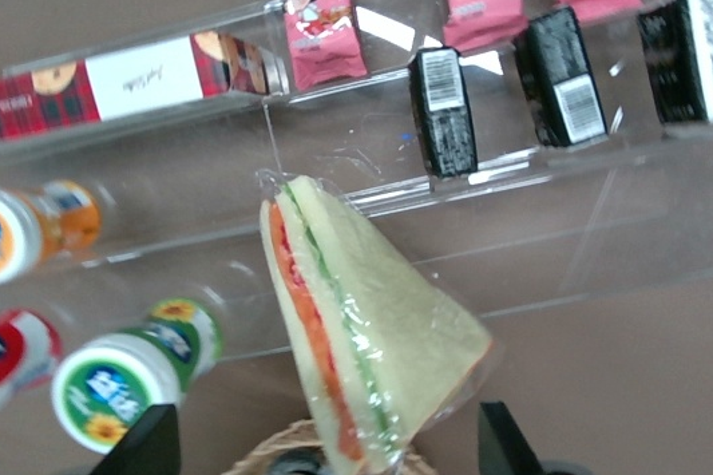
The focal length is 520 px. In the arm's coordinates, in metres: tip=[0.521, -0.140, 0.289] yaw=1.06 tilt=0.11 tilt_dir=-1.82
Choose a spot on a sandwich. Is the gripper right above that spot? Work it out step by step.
Sandwich: pixel (384, 347)
Where the gripper would land: (362, 323)
Gap right in the picture ≈ 0.009 m
Gap up in the picture ≈ -0.009 m
Picture right, in the arm's axes = (cos(yaw), sin(yaw)) = (cos(1.06), sin(1.06)) = (0.489, 0.872)
Picture up, in the arm's axes = (-sin(yaw), cos(yaw)) = (-0.872, 0.489)
Move = gap right · picture right + gap up · picture up = 0.009 · (0.489, 0.872) + (-0.009) · (-0.872, 0.489) = (0.012, 0.003) m
Target = tip + move = (0.521, -0.140) + (0.012, 0.003) = (0.533, -0.137) m
Distance to move = √(0.012² + 0.003²) = 0.012 m
Lined up (within 0.02 m)? 0.012 < 0.02, so yes
